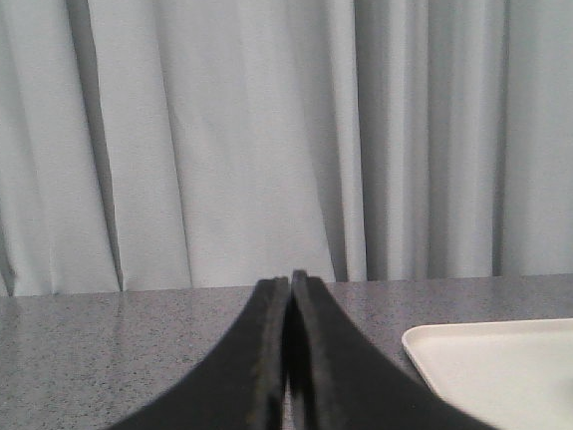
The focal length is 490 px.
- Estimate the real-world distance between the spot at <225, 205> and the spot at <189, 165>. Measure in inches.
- 2.8 inches
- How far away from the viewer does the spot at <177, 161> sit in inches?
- 25.1 inches
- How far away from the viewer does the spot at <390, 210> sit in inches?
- 26.3 inches
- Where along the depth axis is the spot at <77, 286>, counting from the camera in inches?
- 25.2 inches
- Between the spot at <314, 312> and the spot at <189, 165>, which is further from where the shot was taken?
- The spot at <189, 165>
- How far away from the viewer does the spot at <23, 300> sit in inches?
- 24.5 inches
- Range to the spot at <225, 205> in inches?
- 25.3 inches
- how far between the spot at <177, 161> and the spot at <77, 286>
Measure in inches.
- 8.1 inches
